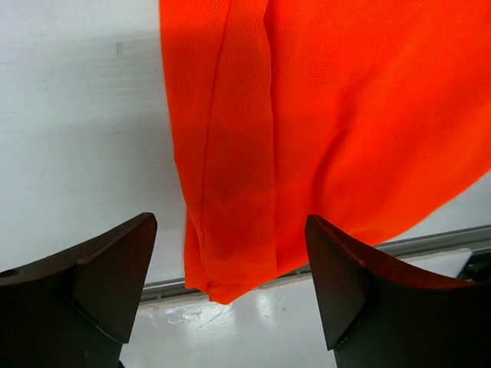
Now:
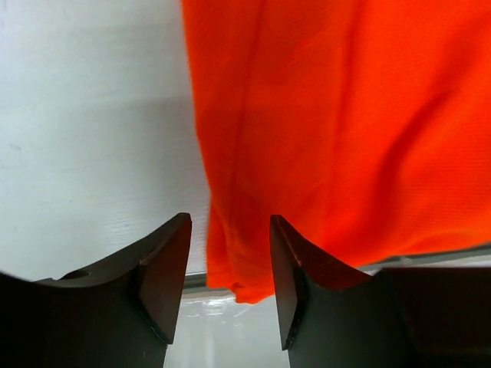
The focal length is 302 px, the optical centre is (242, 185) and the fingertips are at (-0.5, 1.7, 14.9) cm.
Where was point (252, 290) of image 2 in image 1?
[224, 288]
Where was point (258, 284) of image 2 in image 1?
[229, 282]
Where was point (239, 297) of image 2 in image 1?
[212, 296]
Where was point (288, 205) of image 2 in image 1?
[248, 213]
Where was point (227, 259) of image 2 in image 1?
[201, 261]
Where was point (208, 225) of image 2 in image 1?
[184, 233]
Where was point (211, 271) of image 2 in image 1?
[187, 273]
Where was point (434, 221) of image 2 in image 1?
[353, 221]
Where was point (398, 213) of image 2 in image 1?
[329, 216]
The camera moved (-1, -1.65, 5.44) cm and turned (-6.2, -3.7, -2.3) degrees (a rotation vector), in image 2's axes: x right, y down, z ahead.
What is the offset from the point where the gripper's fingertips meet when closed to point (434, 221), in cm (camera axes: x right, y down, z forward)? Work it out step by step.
Match in image 1: (353, 221)
Lens distortion: small
With the camera's turn undone = (353, 221) rotated by (6.2, 3.7, 2.3) degrees = (374, 194)
Shift in x = 374 - 434 = -60 px
Pixels from centre = 374 - 242 = 132 px
Depth = (focal length × move right - pixels from centre × move ahead) / shift = (302 × (-1) - 132 × 5.44) / (-60) = (-302 - 718.08) / (-60) = -1020.08 / (-60) = 17.0 cm
Right of the camera = (x - centre x) × depth / focal length = (434 - 242) × 17.0 / 302 = 10.8 cm
Down from the camera = (y - centre y) × depth / focal length = (221 - 185) × 17.0 / 302 = 2.0 cm
From the fingertips = (right, down, depth) - fingertips = (10.8, 2.0, 17.0) - (-0.5, 1.7, 14.9) = (11.3, 0.3, 2.1) cm
Would the fingertips close on that exact spot? no
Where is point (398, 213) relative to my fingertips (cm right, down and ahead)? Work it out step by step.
Match in image 1: (329, 216)
Lens distortion: small
With the camera's turn undone = (329, 216) rotated by (6.2, 3.7, 2.3) degrees = (349, 187)
Shift in x = 349 - 398 = -49 px
Pixels from centre = 349 - 242 = 107 px
Depth = (focal length × move right - pixels from centre × move ahead) / shift = (302 × (-1) - 107 × 5.44) / (-49) = (-302 - 582.08) / (-49) = -884.08 / (-49) = 18.0 cm
Right of the camera = (x - centre x) × depth / focal length = (398 - 242) × 18.0 / 302 = 9.3 cm
Down from the camera = (y - centre y) × depth / focal length = (213 - 185) × 18.0 / 302 = 1.7 cm
From the fingertips = (right, down, depth) - fingertips = (9.3, 1.7, 18.0) - (-0.5, 1.7, 14.9) = (9.8, 0.0, 3.1) cm
Would the fingertips close on that exact spot? no
